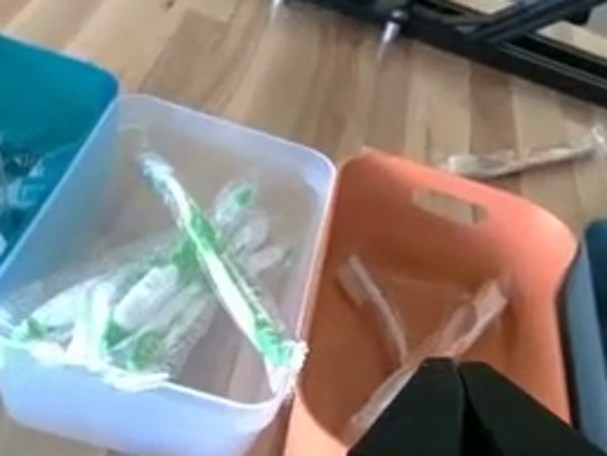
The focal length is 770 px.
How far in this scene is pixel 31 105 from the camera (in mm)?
457

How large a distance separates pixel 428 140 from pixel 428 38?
164mm

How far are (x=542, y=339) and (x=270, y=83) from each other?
0.994 feet

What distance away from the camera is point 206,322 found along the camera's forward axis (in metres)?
0.331

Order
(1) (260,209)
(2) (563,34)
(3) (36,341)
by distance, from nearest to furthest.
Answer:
1. (3) (36,341)
2. (1) (260,209)
3. (2) (563,34)

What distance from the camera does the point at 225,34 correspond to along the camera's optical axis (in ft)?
2.114

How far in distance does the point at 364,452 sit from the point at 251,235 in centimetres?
35.5

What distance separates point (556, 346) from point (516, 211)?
0.085 metres

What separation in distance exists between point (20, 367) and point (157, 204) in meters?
0.141

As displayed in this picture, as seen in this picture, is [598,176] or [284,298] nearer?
[284,298]

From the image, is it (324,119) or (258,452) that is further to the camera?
(324,119)

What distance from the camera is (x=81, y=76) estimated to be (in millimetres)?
443

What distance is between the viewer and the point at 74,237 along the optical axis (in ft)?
1.235

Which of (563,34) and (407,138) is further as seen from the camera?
(563,34)

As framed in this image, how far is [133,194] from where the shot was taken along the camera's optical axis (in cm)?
43.2

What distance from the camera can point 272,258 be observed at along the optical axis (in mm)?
427

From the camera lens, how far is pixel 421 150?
1.948 feet

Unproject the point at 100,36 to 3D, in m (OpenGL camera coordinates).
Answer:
(-0.147, 0.140, -0.591)

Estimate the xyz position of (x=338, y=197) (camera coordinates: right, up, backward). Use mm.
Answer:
(21, 17, -428)

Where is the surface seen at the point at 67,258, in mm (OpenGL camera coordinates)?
(-107, -15, -364)

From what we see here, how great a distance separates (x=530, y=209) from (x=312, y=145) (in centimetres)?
18.3

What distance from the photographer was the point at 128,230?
417 mm

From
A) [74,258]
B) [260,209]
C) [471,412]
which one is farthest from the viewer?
[260,209]
